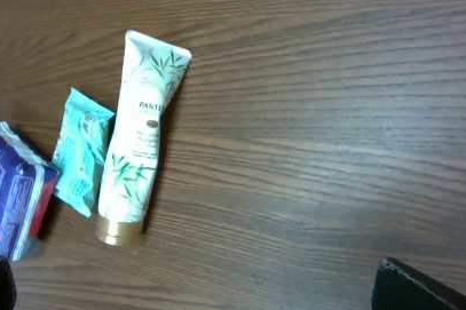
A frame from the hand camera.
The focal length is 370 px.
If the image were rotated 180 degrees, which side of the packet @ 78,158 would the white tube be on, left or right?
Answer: Left.
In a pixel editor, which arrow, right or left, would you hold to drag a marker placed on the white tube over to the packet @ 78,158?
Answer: Left.
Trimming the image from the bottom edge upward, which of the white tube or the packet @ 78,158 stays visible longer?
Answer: The white tube.
